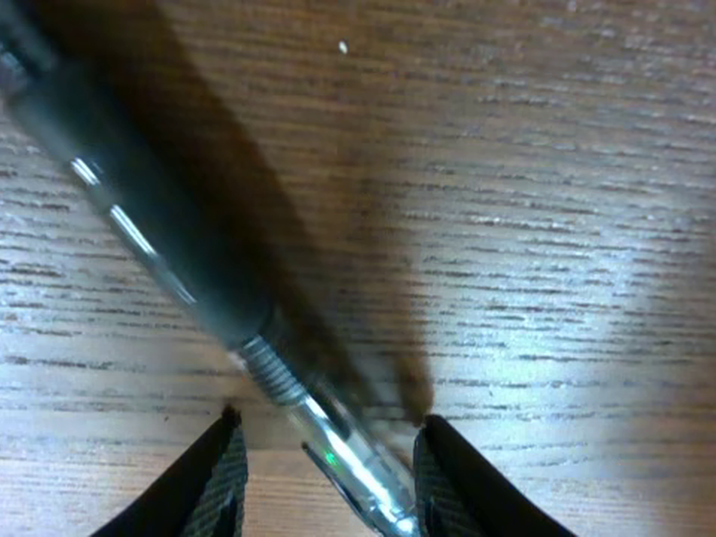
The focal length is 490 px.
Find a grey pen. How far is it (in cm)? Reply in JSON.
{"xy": [60, 103], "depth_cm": 5.6}
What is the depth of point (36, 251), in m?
0.073
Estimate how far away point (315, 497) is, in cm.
11.0
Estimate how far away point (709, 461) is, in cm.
10.8
